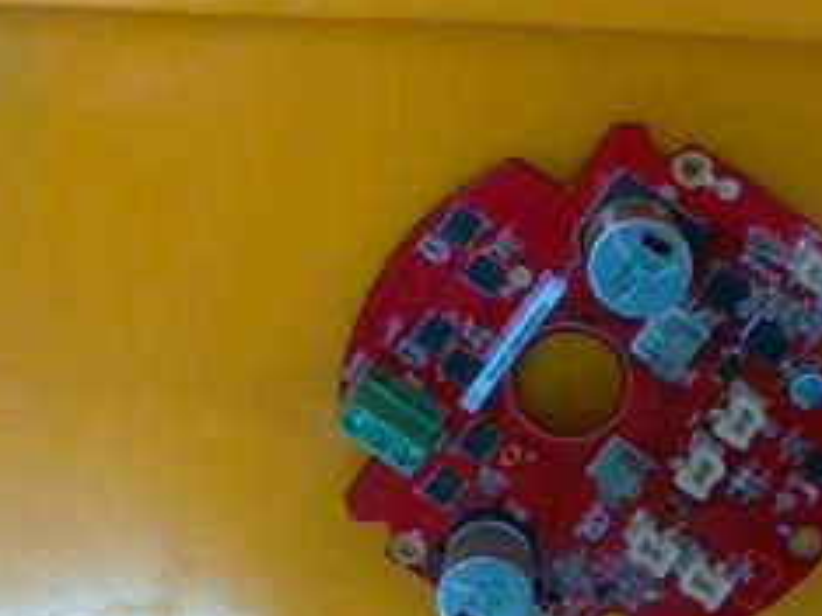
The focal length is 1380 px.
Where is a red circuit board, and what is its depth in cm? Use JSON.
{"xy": [704, 530], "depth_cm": 23.7}
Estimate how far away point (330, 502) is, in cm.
24.8
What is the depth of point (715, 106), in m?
0.230
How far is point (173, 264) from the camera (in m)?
0.233
